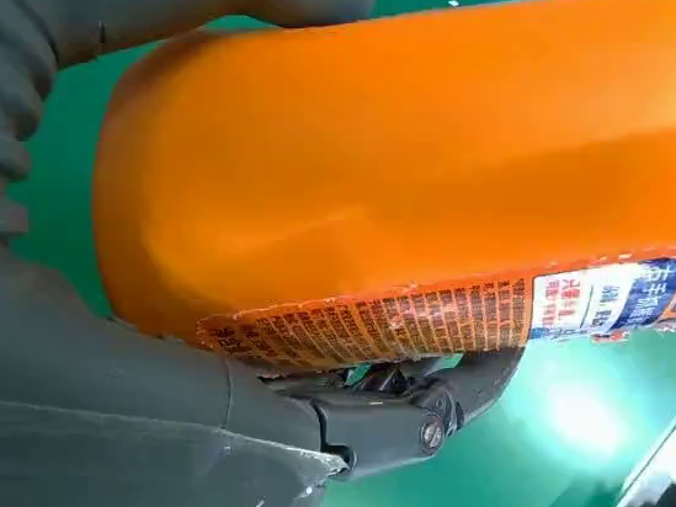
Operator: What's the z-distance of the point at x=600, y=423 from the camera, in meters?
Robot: Measured from the camera, the point at x=600, y=423 is 0.536 m away.
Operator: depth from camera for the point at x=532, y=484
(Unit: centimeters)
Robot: Looking through the camera, the point at x=532, y=484 is about 49.9 cm away.
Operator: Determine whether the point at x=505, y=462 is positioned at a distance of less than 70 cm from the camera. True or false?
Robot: True
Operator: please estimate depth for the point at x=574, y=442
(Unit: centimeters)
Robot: Seen from the camera, the point at x=574, y=442 lies at a depth of 52.0 cm.
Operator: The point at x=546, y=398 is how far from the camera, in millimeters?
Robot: In camera coordinates, the point at x=546, y=398 has a depth of 452 mm.
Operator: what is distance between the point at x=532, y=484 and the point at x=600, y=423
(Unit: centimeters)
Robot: A string stretched from the point at x=532, y=484 to the point at x=600, y=423 would measure 10.6 cm.
